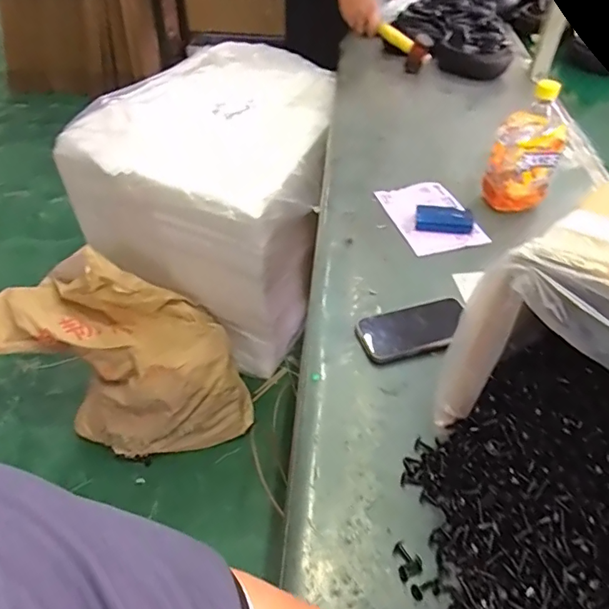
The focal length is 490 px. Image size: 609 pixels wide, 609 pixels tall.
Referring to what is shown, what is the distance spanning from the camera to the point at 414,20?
1401 millimetres

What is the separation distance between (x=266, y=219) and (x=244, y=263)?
0.169 meters

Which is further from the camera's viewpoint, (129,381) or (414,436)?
(129,381)

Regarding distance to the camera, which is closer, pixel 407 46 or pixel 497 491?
pixel 497 491

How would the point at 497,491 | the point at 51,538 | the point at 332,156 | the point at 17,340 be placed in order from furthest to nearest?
the point at 17,340 > the point at 332,156 > the point at 497,491 > the point at 51,538

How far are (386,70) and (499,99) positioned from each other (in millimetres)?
322

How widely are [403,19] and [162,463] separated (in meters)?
1.423

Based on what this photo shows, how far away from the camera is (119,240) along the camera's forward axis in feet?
4.336

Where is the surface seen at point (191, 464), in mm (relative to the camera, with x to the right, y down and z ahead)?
(-313, 442, 1352)

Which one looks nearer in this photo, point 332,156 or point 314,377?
point 314,377

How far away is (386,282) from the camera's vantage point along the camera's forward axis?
0.729m

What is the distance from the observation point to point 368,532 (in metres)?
0.469

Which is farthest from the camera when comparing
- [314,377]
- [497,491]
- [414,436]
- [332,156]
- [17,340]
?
[17,340]

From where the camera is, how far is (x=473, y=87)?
1.258 m

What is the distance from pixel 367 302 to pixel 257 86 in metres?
0.915

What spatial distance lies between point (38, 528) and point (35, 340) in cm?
117.1

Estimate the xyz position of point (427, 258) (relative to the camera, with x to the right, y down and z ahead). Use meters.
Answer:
(0.192, -0.072, 0.765)

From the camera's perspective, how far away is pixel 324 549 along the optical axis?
458mm

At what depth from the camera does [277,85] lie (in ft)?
4.515

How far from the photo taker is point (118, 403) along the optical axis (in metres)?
1.224

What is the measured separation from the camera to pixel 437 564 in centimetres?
44.4

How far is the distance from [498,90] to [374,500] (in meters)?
1.124

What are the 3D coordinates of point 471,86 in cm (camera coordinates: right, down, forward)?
(42.9, -55.9, 126.0)
